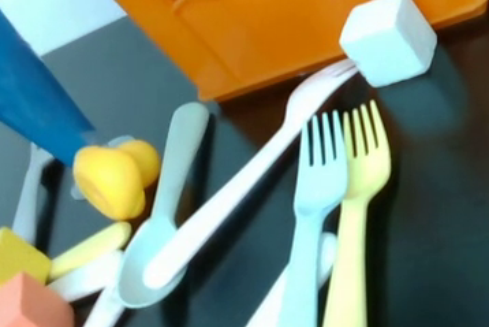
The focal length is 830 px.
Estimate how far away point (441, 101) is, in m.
0.396
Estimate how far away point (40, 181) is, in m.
0.564
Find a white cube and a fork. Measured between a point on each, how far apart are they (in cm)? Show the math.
White cube: at (388, 38), depth ≈ 40.9 cm
Fork: at (323, 175), depth ≈ 38.2 cm
Difference in the image plane ≈ 7.3 cm
Depth difference = 40.9 − 38.2 = 2.7 cm
Straight-line distance = √(difference in the image plane² + depth difference²) = √(7.3² + 2.7²) = 7.8 cm
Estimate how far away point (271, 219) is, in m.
0.402
